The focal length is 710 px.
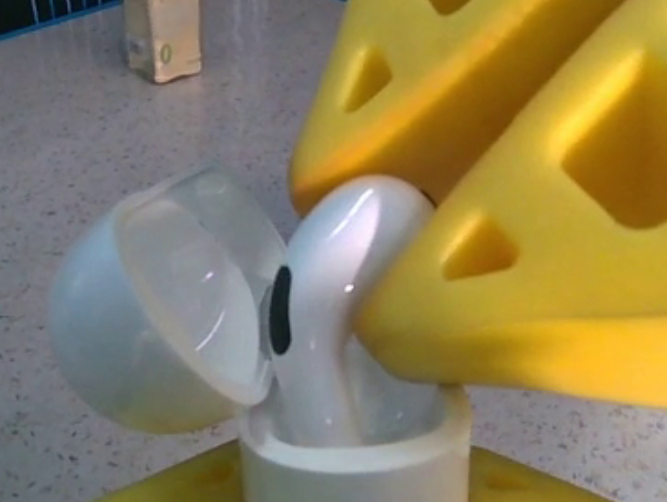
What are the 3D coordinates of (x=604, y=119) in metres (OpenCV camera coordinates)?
(0.020, -0.010, 0.053)

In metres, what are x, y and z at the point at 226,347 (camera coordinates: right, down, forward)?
(-0.009, 0.008, 0.060)

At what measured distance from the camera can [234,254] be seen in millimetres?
70

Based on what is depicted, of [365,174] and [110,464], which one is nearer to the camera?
[365,174]

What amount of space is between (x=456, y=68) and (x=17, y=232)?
0.336 m

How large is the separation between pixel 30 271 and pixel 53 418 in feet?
0.301

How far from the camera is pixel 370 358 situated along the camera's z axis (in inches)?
2.44

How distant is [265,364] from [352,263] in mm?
12

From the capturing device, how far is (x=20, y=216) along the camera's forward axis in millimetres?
362

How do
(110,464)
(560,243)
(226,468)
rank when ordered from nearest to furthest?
(560,243)
(226,468)
(110,464)

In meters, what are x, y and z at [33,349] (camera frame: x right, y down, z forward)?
(-0.121, 0.040, 0.289)

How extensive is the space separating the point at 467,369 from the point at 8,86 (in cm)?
50.1

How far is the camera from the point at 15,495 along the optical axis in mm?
236

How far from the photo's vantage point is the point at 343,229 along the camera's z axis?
6.2 centimetres

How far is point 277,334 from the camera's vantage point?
6.2 cm

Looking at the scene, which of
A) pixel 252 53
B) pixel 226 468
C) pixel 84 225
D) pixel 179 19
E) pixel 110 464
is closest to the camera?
pixel 226 468

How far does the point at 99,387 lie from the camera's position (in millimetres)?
57

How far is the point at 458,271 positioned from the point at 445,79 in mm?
17

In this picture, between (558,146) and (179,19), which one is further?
(179,19)

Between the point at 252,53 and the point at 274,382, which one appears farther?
the point at 252,53

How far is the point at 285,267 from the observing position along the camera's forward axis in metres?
0.064

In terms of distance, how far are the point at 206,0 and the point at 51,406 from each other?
1.646ft

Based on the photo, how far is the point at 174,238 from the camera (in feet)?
0.206
